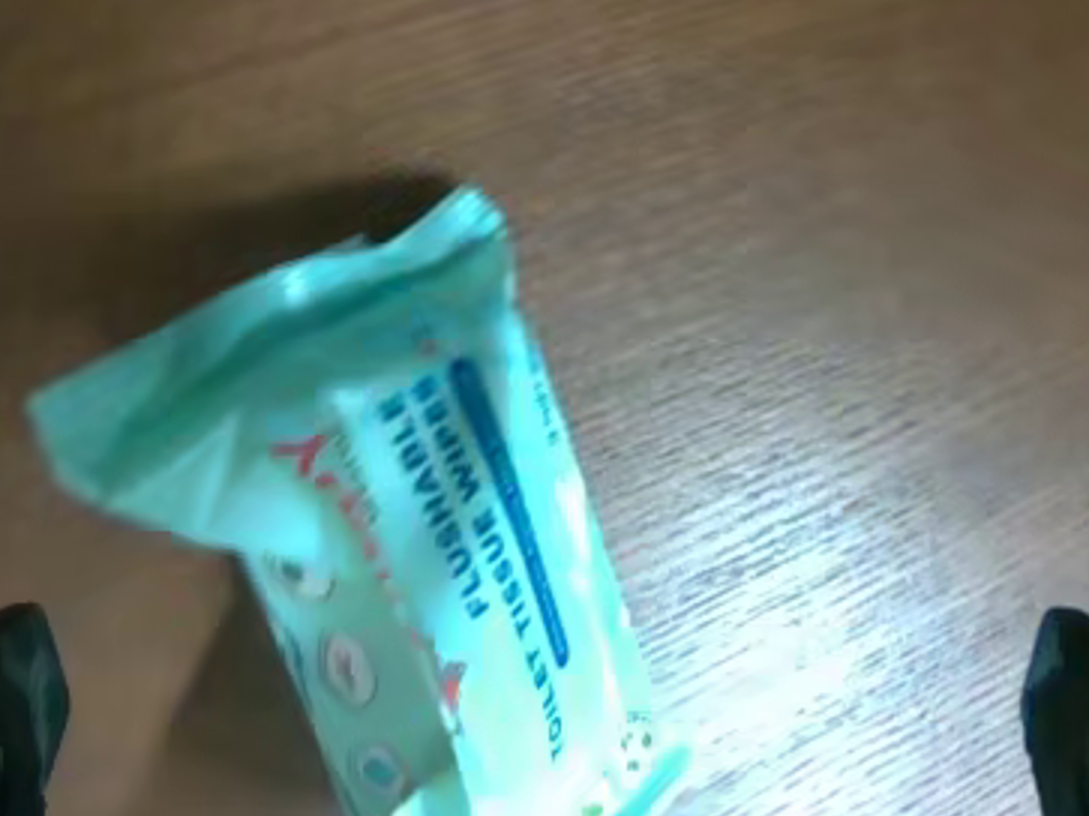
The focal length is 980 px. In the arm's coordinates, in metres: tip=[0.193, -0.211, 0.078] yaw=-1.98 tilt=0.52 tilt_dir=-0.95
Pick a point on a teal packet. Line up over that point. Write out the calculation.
Teal packet: pixel (325, 427)
Going straight down, the gripper lands at: (464, 561)
Gap right in the image ≈ -0.019 m
Gap up in the image ≈ 0.019 m
Image right, in the arm's axes = (cos(yaw), sin(yaw)) = (cos(-1.98), sin(-1.98)) = (-0.398, -0.917)
Image up, in the arm's axes = (-sin(yaw), cos(yaw)) = (0.917, -0.398)
Move = gap right * image right + gap up * image up = -0.019 * (-0.398, -0.917) + 0.019 * (0.917, -0.398) = (0.025, 0.010) m
Goal = tip + move = (0.193, -0.211) + (0.025, 0.010) = (0.218, -0.201) m
Length of the move = sqrt(0.025^2 + 0.010^2) = 0.027 m
Already lined up (within 0.02 m)? 0.027 >= 0.02, so no
